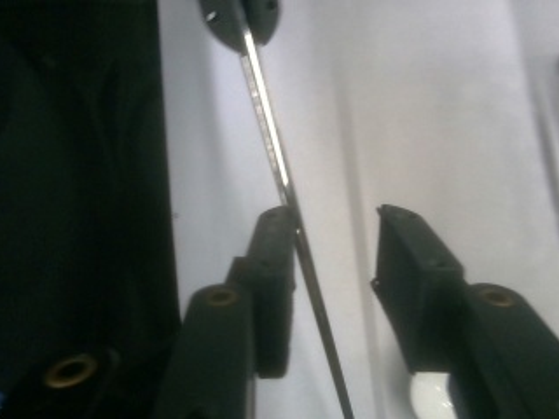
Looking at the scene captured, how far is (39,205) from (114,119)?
0.081 m

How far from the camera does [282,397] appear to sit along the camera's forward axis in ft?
0.645

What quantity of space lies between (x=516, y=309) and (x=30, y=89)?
0.299 meters

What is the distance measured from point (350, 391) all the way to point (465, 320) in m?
0.151

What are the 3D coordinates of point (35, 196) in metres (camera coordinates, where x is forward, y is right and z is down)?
(0.236, -0.146, -0.008)

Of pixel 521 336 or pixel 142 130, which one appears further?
pixel 142 130

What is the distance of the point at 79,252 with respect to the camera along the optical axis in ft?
0.788

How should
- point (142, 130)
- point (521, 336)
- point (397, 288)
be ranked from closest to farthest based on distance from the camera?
point (521, 336) → point (397, 288) → point (142, 130)

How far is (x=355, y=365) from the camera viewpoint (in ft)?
0.652

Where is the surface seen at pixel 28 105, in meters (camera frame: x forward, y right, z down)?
(0.253, -0.160, -0.067)

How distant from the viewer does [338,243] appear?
0.680ft

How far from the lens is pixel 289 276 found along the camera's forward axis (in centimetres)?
8.1

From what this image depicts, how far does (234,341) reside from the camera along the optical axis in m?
0.062

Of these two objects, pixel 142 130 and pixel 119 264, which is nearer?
pixel 119 264

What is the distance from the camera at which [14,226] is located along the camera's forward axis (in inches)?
9.07

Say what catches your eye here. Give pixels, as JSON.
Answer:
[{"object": "chopstick", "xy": [271, 131]}]

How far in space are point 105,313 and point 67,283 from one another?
0.093 feet

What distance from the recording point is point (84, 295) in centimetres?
23.9
